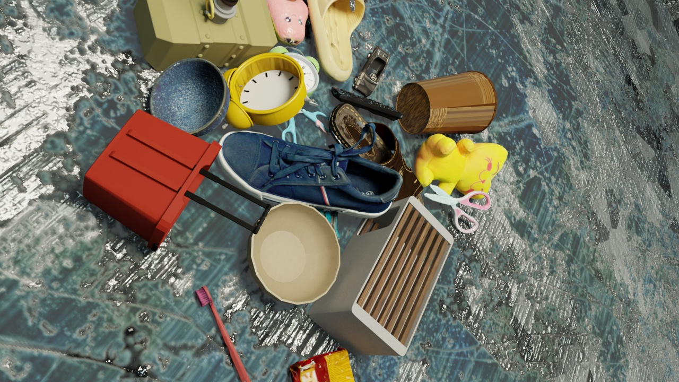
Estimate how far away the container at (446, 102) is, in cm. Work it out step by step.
Edge pixels: (398, 119), (497, 100)
Physical span ≈ 20.3 cm
Span in pixels = √((497 - 398)² + (119 - 100)²) = 101 px
Focal length ≈ 490 px
Depth = focal length × physical span / span in pixels = 490 × 20.3 / 101 = 98.5 cm
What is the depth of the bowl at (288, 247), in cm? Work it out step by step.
Edge pixels: (293, 202), (294, 305)
Physical span ≈ 15.5 cm
Span in pixels = √((294 - 293)² + (305 - 202)²) = 103 px
Depth = focal length × physical span / span in pixels = 490 × 15.5 / 103 = 73.7 cm
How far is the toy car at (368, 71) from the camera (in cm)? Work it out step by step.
Edge pixels: (383, 50), (360, 92)
Physical span ≈ 9.3 cm
Span in pixels = √((383 - 360)² + (92 - 50)²) = 48 px
Depth = focal length × physical span / span in pixels = 490 × 9.3 / 48 = 94.9 cm
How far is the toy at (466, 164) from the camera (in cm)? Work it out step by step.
Edge pixels: (416, 154), (501, 169)
Physical span ≈ 17.4 cm
Span in pixels = √((501 - 416)² + (169 - 154)²) = 86 px
Depth = focal length × physical span / span in pixels = 490 × 17.4 / 86 = 99.1 cm
